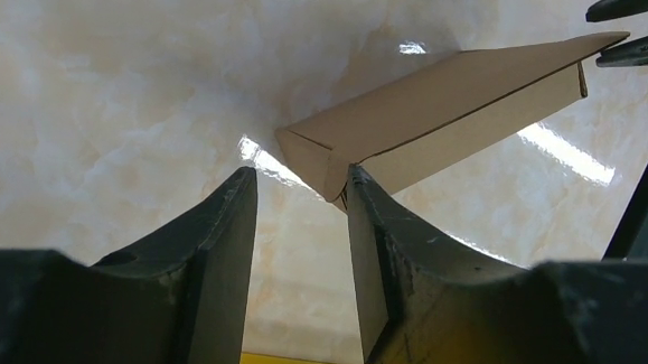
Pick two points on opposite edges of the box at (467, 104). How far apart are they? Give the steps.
Real size ≈ 15.7 cm
Edges: (299, 176), (627, 36)
Apparent size = √((627 − 299)² + (176 − 36)²) = 357 px
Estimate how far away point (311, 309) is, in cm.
26.7
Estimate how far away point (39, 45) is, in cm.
20.8
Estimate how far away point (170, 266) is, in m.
0.068
